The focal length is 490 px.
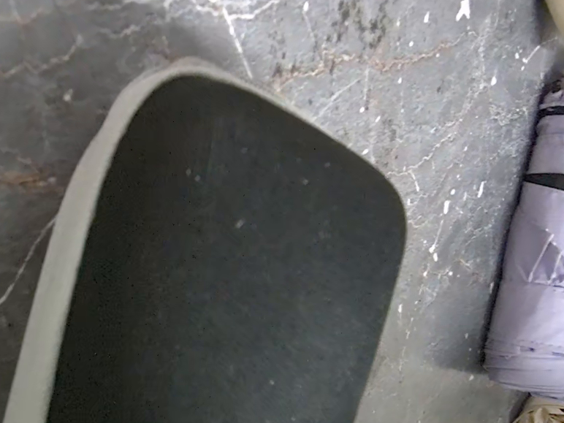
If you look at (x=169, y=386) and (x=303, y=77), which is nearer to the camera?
(x=169, y=386)

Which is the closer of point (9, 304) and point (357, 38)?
point (9, 304)

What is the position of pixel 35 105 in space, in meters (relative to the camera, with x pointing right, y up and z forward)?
(-0.046, 0.020, 0.087)

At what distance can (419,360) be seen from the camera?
0.25m

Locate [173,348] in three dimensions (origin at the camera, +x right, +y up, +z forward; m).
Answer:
(-0.017, -0.021, 0.078)

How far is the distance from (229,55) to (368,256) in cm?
5.6

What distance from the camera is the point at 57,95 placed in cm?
9.1

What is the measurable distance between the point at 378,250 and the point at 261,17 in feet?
0.21

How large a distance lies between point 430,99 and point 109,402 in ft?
0.60

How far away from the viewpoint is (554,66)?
33.6cm

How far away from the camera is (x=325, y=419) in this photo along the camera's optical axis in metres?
0.11

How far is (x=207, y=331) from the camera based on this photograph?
0.273ft

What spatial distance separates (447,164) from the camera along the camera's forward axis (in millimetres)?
242

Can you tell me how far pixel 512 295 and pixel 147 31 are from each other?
0.26 meters

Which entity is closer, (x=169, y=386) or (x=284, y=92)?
(x=169, y=386)

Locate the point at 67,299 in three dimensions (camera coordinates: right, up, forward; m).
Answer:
(-0.031, -0.012, 0.067)

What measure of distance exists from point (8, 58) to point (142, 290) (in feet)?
0.15

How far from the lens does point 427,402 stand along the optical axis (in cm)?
26.5

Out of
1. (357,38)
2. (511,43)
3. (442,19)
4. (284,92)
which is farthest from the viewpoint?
(511,43)

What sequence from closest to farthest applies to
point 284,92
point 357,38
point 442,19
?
point 284,92 → point 357,38 → point 442,19

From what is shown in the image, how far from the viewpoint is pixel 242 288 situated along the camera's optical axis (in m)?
0.09

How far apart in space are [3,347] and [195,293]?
1.61 inches

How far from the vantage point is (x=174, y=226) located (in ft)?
0.26
